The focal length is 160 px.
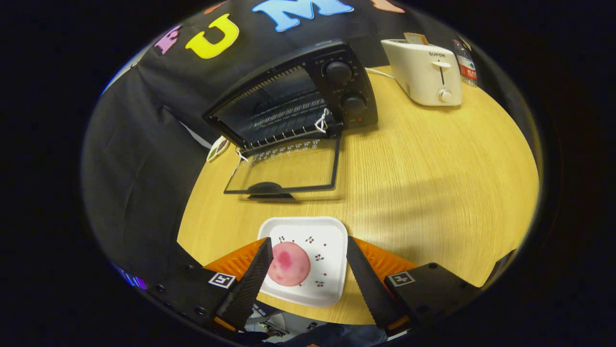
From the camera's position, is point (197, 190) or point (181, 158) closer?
point (197, 190)

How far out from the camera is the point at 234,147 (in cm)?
51.6

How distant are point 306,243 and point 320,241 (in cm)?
2.2

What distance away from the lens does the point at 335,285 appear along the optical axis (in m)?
0.16

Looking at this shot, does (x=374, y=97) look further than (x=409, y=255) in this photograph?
Yes

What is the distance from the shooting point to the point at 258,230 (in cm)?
27.2

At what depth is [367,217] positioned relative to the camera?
0.652 feet

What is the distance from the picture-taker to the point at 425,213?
16.1 cm

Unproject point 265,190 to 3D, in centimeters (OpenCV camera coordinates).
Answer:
(-7.4, 1.9, 24.5)

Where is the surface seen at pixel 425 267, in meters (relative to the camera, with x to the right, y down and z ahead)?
(0.071, 0.062, 0.063)

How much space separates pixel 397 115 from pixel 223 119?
37.4 cm

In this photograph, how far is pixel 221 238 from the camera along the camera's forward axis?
12.44 inches

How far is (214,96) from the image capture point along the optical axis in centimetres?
62.3

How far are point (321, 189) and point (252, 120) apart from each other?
0.34m

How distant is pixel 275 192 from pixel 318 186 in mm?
73

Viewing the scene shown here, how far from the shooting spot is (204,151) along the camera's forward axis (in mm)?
912

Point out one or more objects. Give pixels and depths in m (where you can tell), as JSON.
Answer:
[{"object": "white square plate", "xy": [327, 241], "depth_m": 0.203}, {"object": "white toaster", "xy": [426, 72]}, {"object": "round wooden table", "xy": [433, 193], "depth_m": 0.167}, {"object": "black toaster oven", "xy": [298, 91]}, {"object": "food", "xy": [288, 264], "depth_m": 0.199}, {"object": "bottle", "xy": [466, 62]}]

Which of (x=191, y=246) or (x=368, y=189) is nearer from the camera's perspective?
(x=368, y=189)
